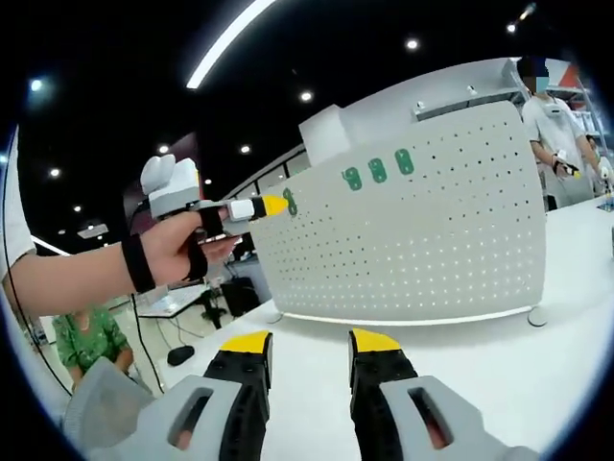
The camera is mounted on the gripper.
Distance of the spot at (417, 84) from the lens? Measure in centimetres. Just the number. 187.8
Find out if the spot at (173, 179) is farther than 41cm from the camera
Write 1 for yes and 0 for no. 0
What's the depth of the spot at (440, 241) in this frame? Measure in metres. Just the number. 0.293
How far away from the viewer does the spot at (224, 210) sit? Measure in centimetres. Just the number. 21.6
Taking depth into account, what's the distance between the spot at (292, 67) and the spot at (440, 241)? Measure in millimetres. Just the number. 2883
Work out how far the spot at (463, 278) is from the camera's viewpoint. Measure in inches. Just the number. 10.9
